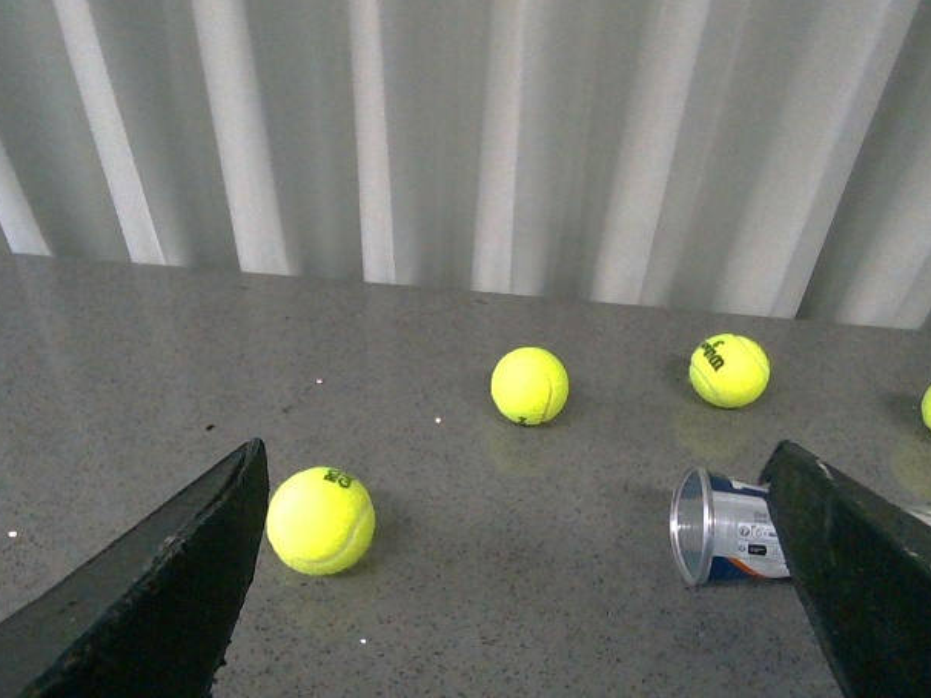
- Which way should the end effector shift to line up with the tennis ball near (x=320, y=514), left or right? Format: JSON
- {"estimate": "left"}
- Robot: what's my move to the can near (x=722, y=529) in my own frame, on all axes? Give it in centimeters. Format: JSON Count right and down and forward as positive.
- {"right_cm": 15.2, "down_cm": 21.5, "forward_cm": 18.4}
- Up or down from the gripper's aim in the wrist cam: how far to the tennis ball near (x=320, y=514)? Give it in centimeters. Format: JSON Positive means down.
- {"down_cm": 20.8}
- How far must I push the gripper forward so the fingertips line up with the tennis ball near (x=320, y=514)? Give it in centimeters. Format: JSON
- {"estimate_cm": 19.0}
